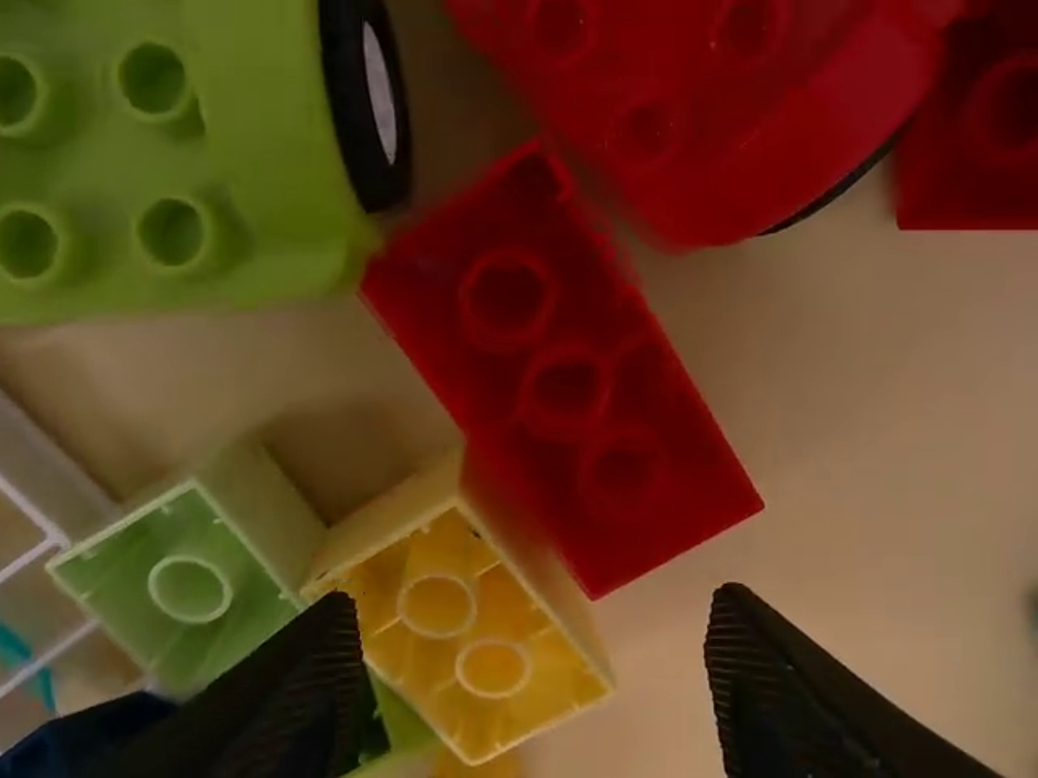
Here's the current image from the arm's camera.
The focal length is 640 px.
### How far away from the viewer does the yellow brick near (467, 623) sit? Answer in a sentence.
The distance between the lens and the yellow brick near (467, 623) is 11 cm.

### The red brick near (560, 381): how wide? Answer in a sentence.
Measured across, the red brick near (560, 381) comes to 3 cm.

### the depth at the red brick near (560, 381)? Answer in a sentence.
The camera is separated from the red brick near (560, 381) by 10 cm.

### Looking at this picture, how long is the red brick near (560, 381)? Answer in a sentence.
Measured along its longest side, the red brick near (560, 381) is about 7 cm.

